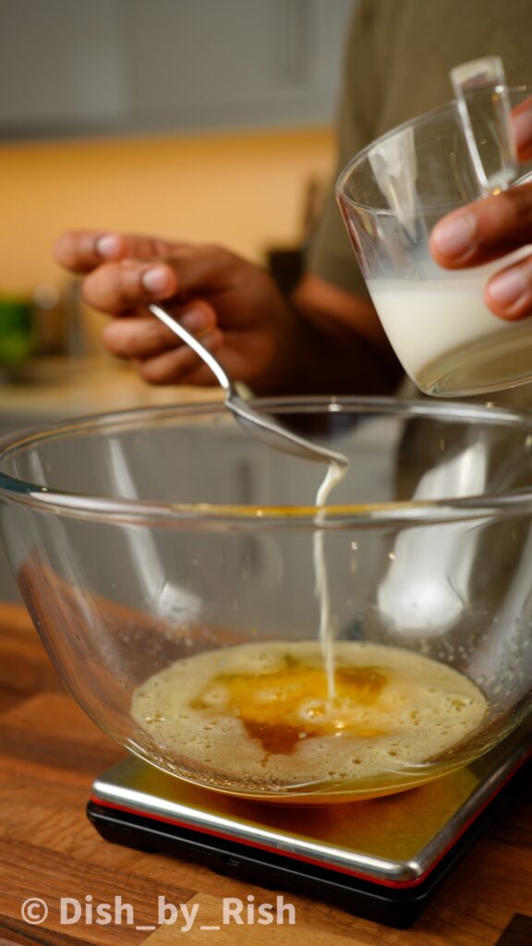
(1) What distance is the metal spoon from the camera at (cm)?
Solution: 65.3 centimeters
